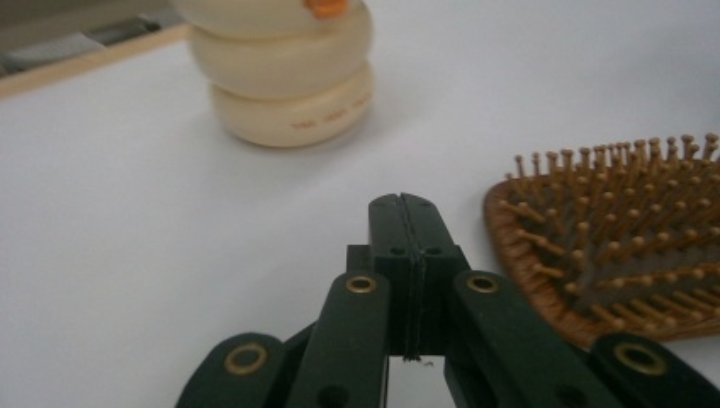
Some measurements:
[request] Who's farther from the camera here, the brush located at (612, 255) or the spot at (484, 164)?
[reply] the spot at (484, 164)
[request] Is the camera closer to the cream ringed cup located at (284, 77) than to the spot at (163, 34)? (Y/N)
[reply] Y
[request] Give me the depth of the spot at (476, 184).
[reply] 19.6 cm
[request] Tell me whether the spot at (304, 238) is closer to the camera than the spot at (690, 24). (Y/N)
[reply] Y
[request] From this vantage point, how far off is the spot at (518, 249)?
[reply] 15.0 cm
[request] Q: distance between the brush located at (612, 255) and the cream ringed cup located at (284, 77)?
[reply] 16.3 cm
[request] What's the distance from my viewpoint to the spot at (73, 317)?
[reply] 15.4 cm
